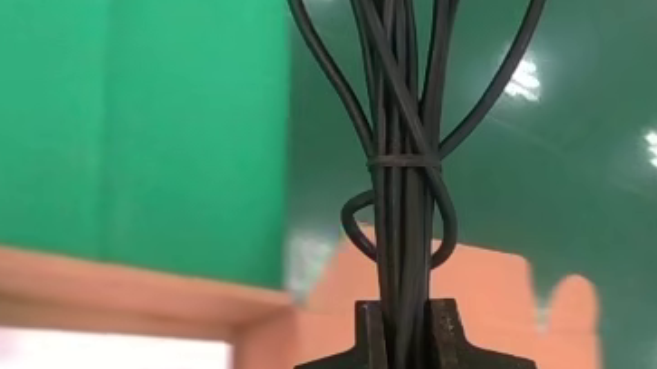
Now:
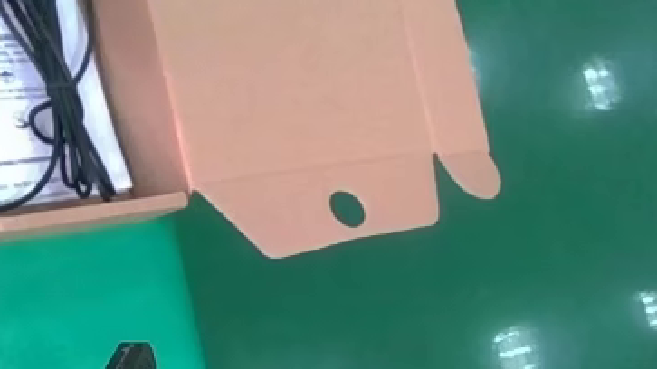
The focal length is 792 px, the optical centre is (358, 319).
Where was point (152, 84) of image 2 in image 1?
out of view
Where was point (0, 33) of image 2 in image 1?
out of view
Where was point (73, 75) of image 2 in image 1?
out of view
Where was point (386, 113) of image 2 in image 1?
out of view
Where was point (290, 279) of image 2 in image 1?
out of view
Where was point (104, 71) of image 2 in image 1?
out of view
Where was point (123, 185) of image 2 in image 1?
out of view
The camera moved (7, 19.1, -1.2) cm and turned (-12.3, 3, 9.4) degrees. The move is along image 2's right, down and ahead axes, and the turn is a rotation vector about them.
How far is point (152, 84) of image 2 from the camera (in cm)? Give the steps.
Match in image 1: out of view, so can't triangulate
Depth by eye ≈ 39.2 cm
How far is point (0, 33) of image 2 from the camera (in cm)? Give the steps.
Match in image 1: out of view, so can't triangulate
Depth by eye ≈ 38.3 cm
